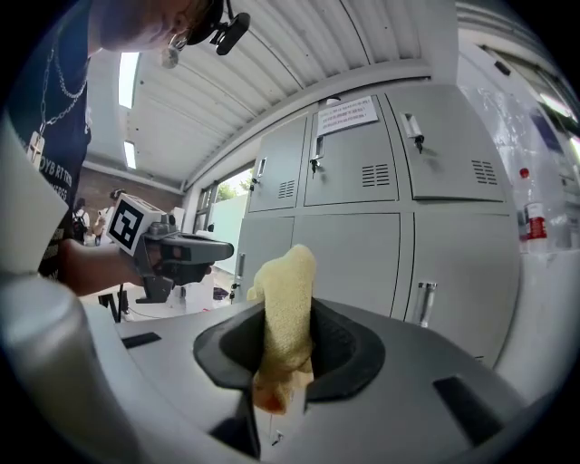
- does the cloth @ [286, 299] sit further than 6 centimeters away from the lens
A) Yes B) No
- A)
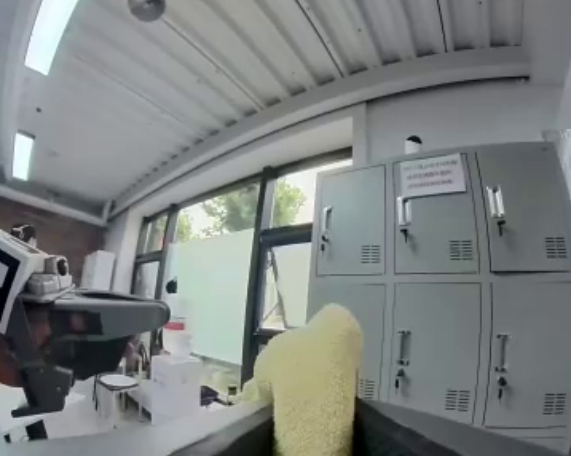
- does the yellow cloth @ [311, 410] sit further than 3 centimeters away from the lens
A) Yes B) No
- A)
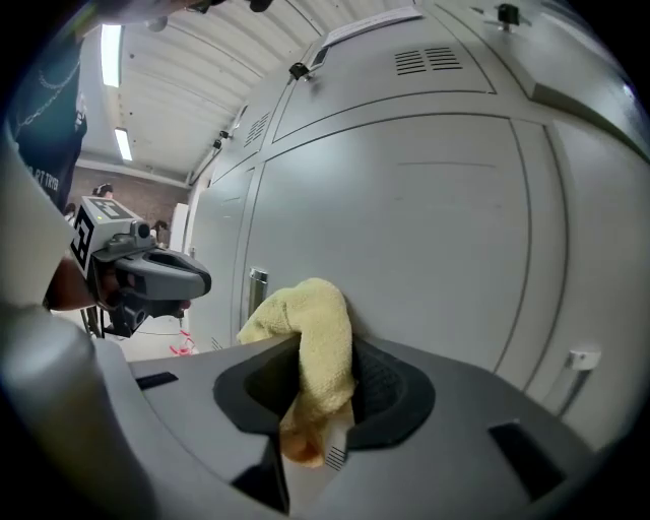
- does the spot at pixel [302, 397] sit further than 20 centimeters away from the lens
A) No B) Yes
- A)
